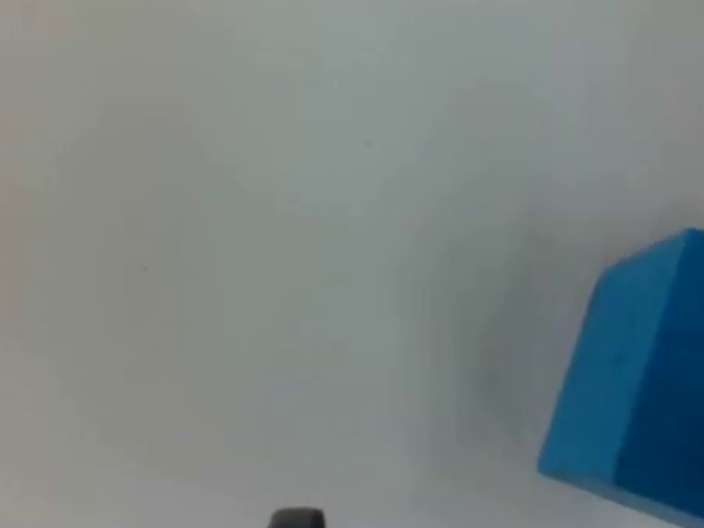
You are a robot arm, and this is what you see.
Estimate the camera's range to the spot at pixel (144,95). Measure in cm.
around 22.7 cm
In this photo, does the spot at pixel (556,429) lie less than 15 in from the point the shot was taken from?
yep
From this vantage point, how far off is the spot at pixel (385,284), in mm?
around 222 mm
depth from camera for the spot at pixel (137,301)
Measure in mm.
around 218 mm
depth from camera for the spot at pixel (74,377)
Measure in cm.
around 21.4 cm
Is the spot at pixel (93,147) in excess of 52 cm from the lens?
nope
